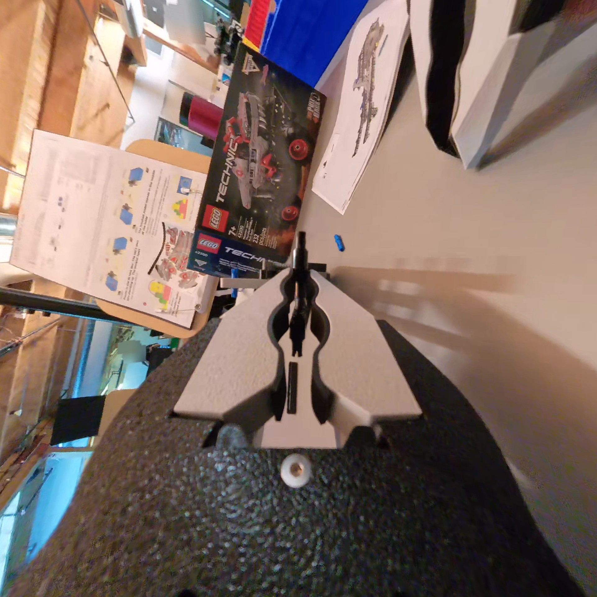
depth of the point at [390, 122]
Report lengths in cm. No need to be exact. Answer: Depth: 23 centimetres.
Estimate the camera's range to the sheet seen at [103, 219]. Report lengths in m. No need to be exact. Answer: It's roughly 0.48 metres from the lens.
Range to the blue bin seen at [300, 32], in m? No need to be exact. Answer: Depth: 0.38 metres.
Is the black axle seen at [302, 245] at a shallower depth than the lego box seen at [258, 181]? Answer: Yes
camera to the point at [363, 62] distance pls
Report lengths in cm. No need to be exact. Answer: The depth is 26 centimetres.
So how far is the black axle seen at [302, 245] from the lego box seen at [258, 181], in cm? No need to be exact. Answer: About 28 centimetres.
